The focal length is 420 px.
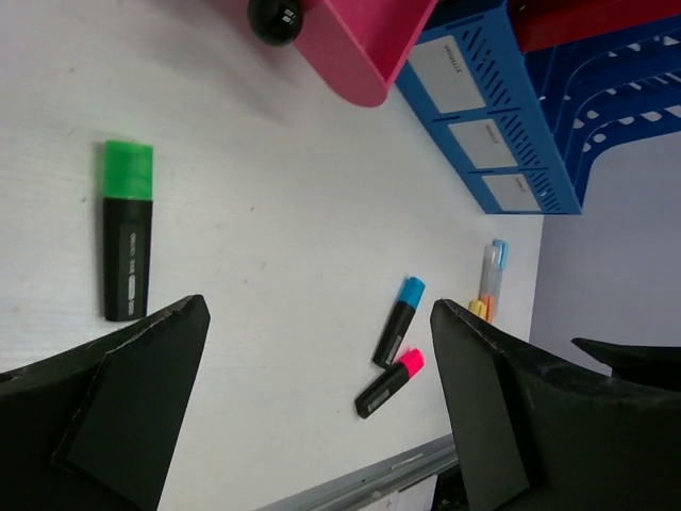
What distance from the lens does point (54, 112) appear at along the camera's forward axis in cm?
22.0

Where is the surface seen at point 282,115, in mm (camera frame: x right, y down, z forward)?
(-39, -114, 329)

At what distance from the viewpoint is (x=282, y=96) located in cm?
32.7

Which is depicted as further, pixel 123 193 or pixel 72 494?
pixel 123 193

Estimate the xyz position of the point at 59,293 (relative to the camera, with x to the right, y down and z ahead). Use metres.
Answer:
(-0.151, 0.019, 0.228)

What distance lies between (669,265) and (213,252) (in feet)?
2.610

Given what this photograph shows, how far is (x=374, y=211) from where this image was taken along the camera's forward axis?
42.2cm

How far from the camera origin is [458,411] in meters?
0.118

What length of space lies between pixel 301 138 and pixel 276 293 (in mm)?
129

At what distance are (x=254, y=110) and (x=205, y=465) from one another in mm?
266

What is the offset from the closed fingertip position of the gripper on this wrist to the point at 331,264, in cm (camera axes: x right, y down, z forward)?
(0.4, -1.2, 23.5)

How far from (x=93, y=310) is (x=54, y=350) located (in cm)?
2.8

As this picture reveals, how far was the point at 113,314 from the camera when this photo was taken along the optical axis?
241 millimetres

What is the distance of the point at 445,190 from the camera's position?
521 mm

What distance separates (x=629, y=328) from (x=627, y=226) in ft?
0.615

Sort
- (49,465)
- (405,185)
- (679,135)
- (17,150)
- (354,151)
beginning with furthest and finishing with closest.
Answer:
(679,135) → (405,185) → (354,151) → (17,150) → (49,465)

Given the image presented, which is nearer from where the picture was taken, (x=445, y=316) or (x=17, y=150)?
(x=445, y=316)

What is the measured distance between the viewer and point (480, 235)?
604mm

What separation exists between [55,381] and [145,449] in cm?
4.0

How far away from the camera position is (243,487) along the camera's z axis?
33.3 centimetres

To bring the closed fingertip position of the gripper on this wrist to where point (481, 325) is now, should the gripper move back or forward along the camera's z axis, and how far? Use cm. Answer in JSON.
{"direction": "back", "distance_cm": 3.7}

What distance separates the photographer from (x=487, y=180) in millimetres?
529

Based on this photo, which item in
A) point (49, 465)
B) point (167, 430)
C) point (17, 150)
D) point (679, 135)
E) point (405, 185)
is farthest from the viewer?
point (679, 135)

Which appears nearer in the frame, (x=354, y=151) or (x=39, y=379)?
(x=39, y=379)

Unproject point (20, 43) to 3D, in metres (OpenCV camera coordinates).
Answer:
(-0.156, -0.108, 0.207)

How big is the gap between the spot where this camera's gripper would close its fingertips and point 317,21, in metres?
0.166

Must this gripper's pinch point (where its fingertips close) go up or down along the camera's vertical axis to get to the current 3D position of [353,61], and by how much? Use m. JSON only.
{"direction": "up", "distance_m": 0.134}
